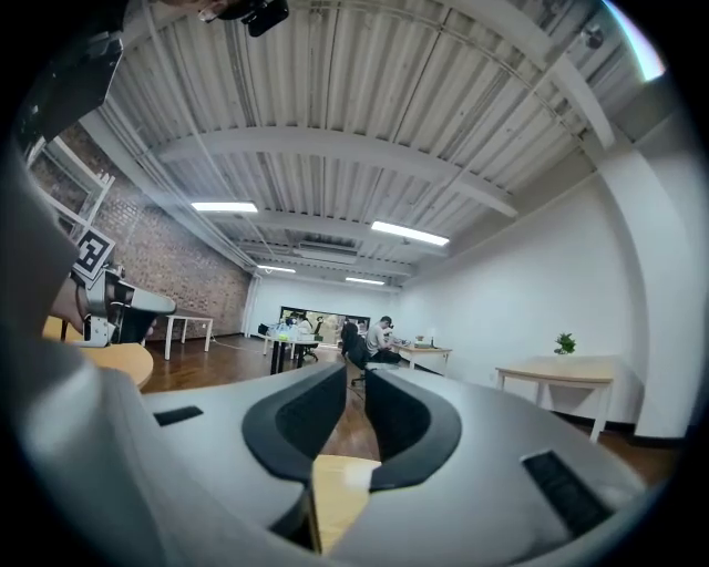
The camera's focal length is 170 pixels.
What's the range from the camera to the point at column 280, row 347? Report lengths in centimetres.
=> approximately 250.5 centimetres
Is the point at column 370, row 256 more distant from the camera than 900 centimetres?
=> no
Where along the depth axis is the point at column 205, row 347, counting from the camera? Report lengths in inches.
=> approximately 102.4 inches
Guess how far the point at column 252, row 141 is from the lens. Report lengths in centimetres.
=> approximately 125.0 centimetres
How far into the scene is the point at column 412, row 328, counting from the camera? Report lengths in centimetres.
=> approximately 454.6 centimetres
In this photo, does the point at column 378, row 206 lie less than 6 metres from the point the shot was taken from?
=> yes
